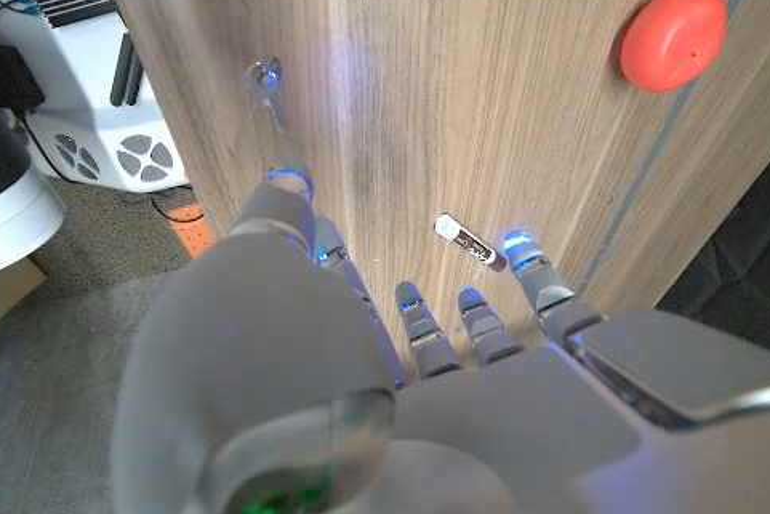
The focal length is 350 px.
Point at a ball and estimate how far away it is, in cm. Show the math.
Position in the image: (671, 36)
Opposite edges: (643, 6), (704, 67)
Size in pixels = √((704 - 643)² + (67 - 6)²) = 86 px
Actual size ≈ 6.3 cm
Distance = focal length × actual size / size in pixels = 350 × 6.3 / 86 = 25.6 cm
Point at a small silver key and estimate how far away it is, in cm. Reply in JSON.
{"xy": [268, 87], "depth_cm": 22.2}
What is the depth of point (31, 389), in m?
1.014
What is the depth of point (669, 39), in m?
0.257
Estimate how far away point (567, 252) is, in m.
0.470
